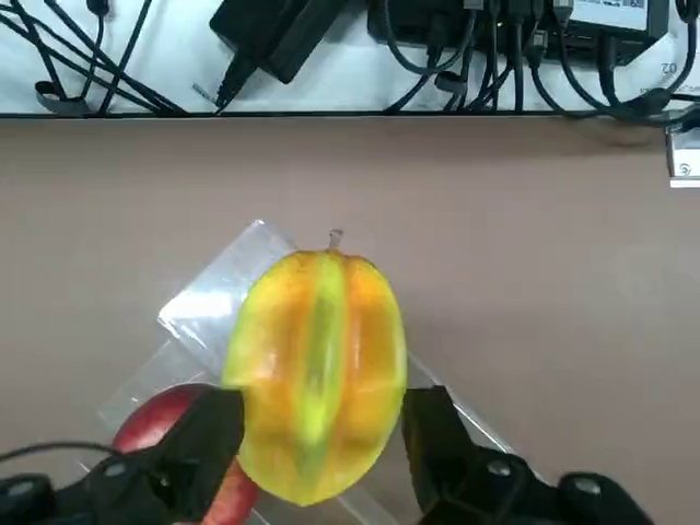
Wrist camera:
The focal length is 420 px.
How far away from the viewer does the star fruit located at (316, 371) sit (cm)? 14.1 cm.
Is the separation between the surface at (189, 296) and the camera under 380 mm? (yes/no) Yes.
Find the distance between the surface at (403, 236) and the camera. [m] 0.377 m.
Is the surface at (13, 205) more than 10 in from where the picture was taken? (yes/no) Yes.
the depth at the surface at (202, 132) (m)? 0.374 m.
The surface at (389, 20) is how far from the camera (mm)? 370 mm.
